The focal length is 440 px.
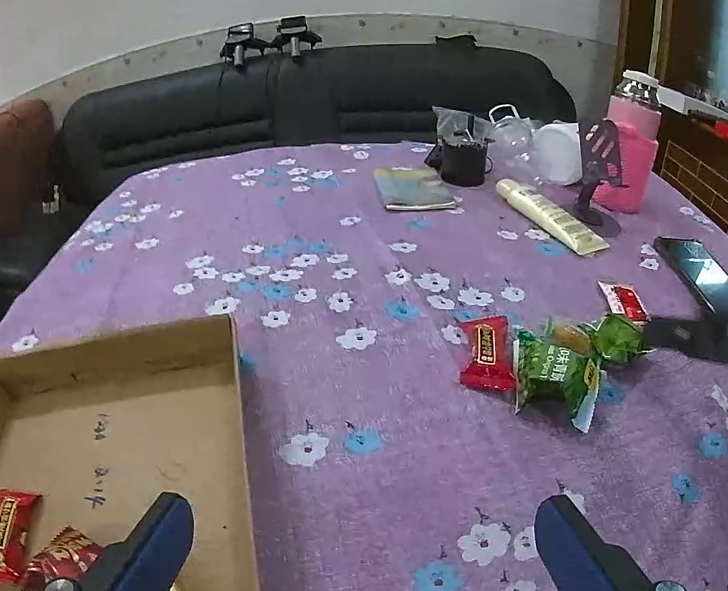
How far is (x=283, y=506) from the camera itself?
20.1 cm

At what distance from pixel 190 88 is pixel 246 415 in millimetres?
1361

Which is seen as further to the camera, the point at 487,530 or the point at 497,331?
the point at 497,331

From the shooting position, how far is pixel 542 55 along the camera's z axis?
148.7 centimetres

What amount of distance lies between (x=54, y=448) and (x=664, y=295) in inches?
19.93

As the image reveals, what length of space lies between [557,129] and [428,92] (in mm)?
965

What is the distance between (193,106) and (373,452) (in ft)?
4.547

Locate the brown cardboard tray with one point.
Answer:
(234, 423)

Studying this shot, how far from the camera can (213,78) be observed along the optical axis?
4.166 feet

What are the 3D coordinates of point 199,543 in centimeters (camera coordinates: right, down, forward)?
(-8.2, 11.8, 18.0)

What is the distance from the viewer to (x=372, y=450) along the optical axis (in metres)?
0.229

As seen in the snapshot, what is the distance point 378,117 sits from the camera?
4.445 feet

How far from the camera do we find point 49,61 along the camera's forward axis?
1254mm

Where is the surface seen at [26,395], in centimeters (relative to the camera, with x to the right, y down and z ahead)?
(-25.3, 6.2, 25.4)

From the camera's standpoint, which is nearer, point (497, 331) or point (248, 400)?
point (248, 400)

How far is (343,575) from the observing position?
171 millimetres

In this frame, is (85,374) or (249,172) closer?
(85,374)

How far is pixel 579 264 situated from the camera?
15.09 inches
